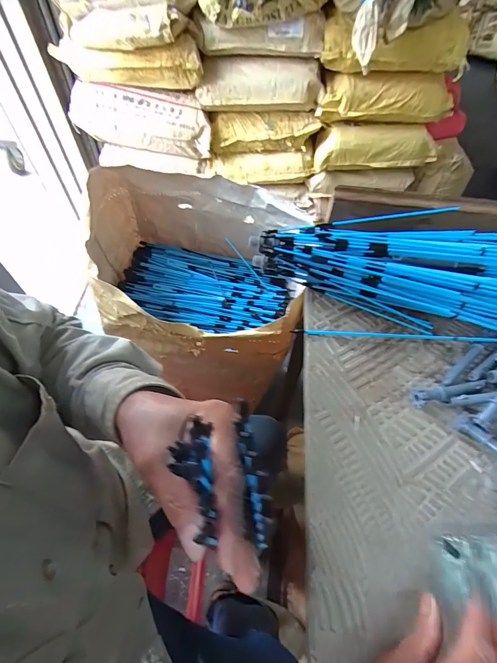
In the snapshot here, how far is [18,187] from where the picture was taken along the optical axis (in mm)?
1761

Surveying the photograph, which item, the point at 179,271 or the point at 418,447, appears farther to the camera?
the point at 179,271

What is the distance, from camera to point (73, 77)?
109.6cm

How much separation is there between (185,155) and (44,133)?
1.556ft

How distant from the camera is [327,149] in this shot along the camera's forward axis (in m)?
1.207

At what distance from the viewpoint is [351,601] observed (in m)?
0.258

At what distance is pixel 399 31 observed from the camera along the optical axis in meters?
0.928

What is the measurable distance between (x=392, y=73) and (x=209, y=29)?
570mm

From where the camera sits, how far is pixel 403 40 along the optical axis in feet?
3.011

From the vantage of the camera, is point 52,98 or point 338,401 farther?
point 52,98

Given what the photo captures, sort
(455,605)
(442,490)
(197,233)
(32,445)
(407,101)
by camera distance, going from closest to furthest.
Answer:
(32,445)
(455,605)
(442,490)
(197,233)
(407,101)

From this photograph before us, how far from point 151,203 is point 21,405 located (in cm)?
54.6

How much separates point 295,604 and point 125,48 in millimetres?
1501

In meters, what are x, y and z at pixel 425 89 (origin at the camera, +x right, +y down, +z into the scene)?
(0.560, -0.757, 1.074)

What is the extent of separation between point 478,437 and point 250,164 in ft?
4.034

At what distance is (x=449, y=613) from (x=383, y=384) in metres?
0.201

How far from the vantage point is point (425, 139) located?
3.956 feet

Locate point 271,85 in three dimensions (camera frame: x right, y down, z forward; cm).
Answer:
(7.6, -78.8, 111.9)

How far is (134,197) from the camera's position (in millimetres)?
679

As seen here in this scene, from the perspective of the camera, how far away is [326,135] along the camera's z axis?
1.229m

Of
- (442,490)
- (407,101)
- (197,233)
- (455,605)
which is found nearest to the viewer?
(455,605)

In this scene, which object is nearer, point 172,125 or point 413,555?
point 413,555

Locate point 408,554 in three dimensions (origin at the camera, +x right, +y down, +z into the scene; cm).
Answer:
(13.8, 19.2, 27.5)
